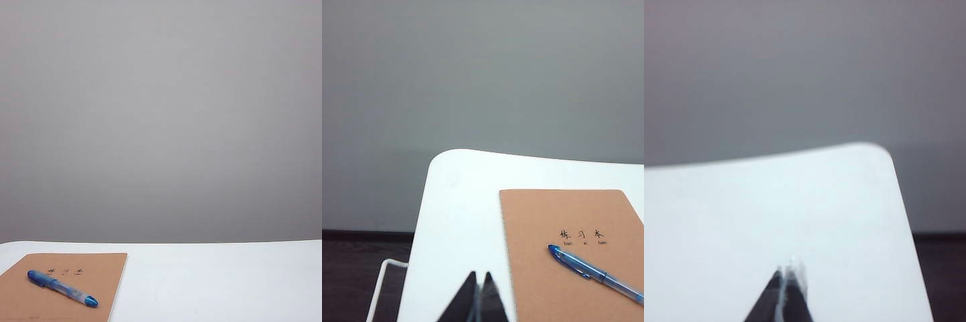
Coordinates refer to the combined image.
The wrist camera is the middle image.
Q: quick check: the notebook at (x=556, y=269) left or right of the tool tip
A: Right.
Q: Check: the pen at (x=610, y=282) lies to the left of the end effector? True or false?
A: False.
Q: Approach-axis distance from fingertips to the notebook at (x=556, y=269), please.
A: 165 mm.
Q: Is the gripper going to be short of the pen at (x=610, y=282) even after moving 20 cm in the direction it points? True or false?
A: False.
